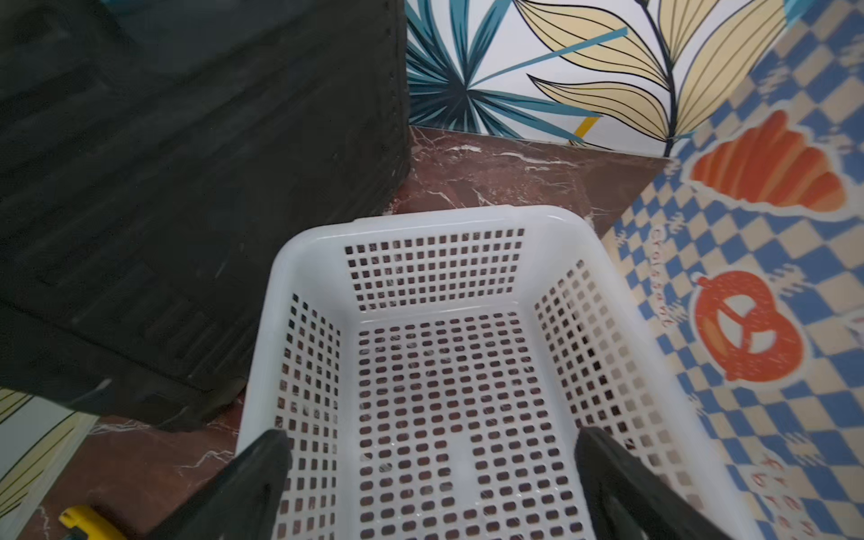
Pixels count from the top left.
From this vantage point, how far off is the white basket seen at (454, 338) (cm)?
31.0 cm
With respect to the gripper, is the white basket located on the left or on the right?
right
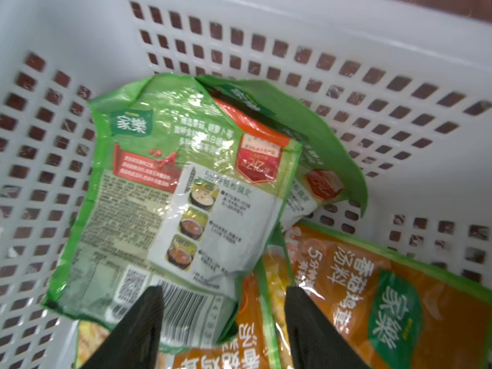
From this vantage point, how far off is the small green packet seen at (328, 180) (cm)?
15.4 cm
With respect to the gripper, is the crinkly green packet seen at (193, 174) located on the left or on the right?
left
